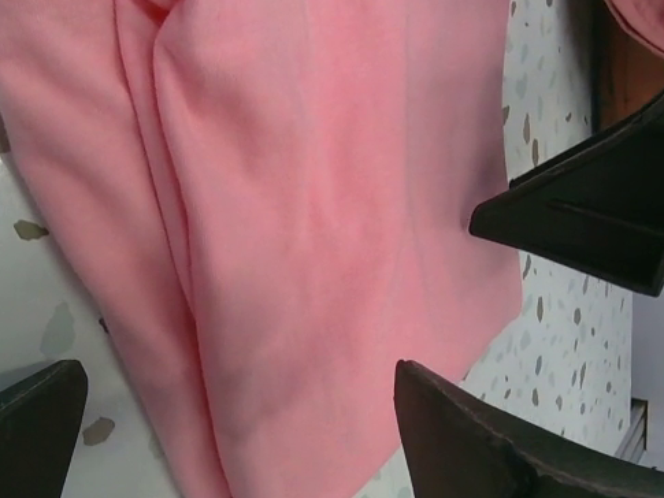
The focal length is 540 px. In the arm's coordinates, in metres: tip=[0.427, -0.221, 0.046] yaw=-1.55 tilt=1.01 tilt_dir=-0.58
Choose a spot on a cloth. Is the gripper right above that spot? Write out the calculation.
Cloth: at (255, 136)
Going straight down, the gripper lands at: (203, 362)
Gap right in the picture ≈ 0.011 m
Gap up in the picture ≈ 0.067 m
Picture right, in the arm's axes = (cos(yaw), sin(yaw)) = (cos(-1.55), sin(-1.55)) = (0.021, -1.000)
Picture up, in the arm's axes = (-sin(yaw), cos(yaw)) = (1.000, 0.021)
Move = gap right × picture right + gap up × picture up = 0.011 × (0.021, -1.000) + 0.067 × (1.000, 0.021) = (0.067, -0.010) m
New position = tip + move = (0.427, -0.221) + (0.067, -0.010) = (0.494, -0.231) m
Distance to move = √(0.067² + (-0.010)²) = 0.068 m
Lined up (within 0.02 m)? 0.068 ≥ 0.02, so no
